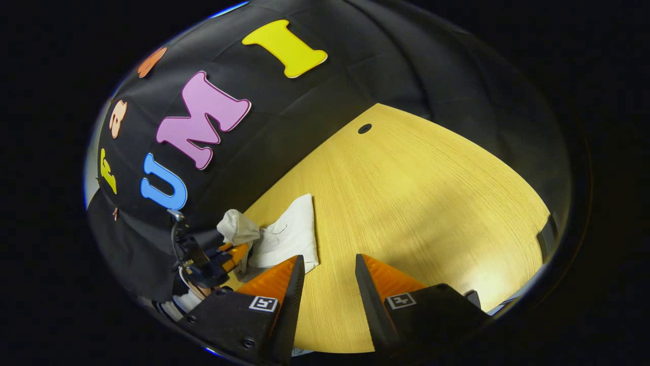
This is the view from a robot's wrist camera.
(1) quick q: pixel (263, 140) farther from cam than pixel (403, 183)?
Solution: yes
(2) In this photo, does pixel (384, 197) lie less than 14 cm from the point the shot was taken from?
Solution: no
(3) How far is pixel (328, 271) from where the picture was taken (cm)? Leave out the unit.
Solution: 27.1
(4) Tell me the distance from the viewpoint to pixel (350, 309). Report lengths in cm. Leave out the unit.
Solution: 19.1
